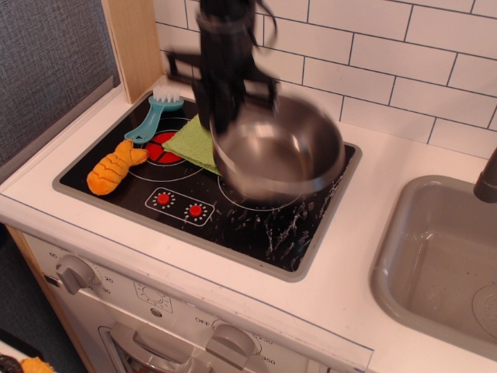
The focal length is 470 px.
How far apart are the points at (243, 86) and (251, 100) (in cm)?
1.9
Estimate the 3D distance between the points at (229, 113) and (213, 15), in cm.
8.3
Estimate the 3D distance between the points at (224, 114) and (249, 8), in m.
0.092
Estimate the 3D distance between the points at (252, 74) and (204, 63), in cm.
4.0
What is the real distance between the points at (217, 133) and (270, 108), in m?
0.058
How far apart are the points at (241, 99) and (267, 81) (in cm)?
2.8
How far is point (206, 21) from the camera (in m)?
0.350
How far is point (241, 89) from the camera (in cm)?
40.1
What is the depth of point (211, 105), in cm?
42.0
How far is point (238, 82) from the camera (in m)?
0.380
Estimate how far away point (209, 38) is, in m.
0.363
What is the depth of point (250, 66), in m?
0.396
